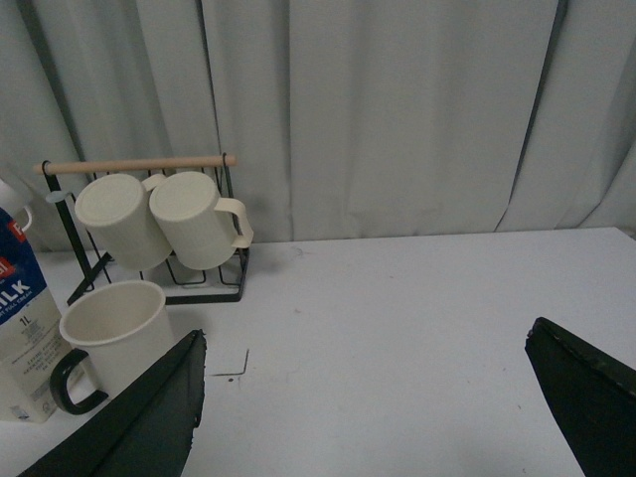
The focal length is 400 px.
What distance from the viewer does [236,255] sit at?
617mm

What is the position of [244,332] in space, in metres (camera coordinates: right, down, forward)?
(-0.089, 0.108, 0.479)

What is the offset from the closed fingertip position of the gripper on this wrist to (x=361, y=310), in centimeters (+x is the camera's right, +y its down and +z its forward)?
(4.7, 6.4, 41.0)

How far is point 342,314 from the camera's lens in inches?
19.81

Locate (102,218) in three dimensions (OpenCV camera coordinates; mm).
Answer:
(-231, -27, 421)

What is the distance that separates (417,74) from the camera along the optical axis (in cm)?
50.9

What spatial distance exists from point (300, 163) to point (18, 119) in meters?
0.371

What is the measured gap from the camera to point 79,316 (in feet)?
1.268

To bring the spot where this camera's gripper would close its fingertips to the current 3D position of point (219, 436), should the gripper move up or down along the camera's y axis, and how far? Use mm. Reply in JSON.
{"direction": "down", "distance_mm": 155}

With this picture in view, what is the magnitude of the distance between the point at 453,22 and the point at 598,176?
351 millimetres

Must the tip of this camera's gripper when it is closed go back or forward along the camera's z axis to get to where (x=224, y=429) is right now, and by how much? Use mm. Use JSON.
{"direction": "forward", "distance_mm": 266}

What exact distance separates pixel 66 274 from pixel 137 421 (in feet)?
2.079

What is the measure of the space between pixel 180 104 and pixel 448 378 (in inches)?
17.89

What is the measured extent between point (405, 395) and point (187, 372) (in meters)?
0.353

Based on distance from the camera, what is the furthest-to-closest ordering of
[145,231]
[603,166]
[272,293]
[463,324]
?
1. [603,166]
2. [272,293]
3. [463,324]
4. [145,231]

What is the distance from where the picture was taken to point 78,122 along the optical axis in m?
0.530

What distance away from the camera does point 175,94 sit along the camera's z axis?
1.619ft

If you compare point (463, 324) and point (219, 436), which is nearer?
point (219, 436)

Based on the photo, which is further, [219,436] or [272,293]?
[272,293]

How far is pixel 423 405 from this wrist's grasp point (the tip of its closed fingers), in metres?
0.329

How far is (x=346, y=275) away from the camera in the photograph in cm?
57.7

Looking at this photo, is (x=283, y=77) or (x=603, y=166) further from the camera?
(x=603, y=166)

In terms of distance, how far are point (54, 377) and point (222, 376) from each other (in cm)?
15.2

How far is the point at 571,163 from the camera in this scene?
587 millimetres

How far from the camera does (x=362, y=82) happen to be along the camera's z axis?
1.673 ft

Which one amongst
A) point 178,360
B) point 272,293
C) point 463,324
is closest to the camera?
point 178,360

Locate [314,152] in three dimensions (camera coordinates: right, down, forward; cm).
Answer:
(-0.6, -12.8, 55.9)
